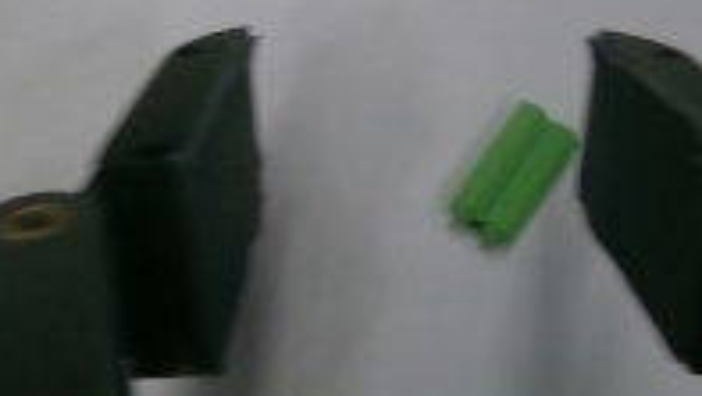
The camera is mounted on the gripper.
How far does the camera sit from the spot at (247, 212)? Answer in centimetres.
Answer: Close to 10.5 centimetres.
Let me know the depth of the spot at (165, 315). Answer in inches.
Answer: Looks like 3.3 inches.
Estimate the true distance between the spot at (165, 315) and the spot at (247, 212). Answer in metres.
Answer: Just about 0.025 metres.
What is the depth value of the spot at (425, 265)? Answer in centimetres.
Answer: 13.3 centimetres or so.
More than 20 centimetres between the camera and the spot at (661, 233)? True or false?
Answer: false
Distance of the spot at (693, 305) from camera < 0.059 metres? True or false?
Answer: false
